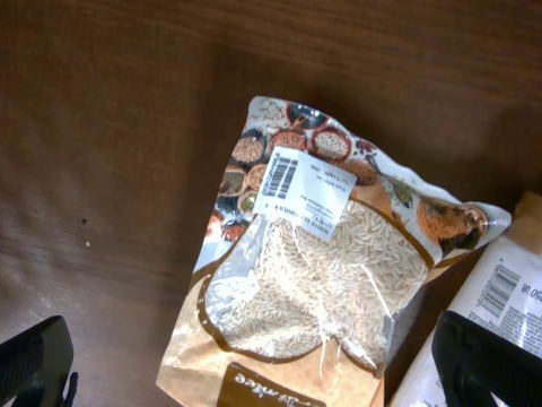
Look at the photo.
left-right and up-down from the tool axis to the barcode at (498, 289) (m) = right by 0.13 and down by 0.05
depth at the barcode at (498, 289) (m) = 0.19
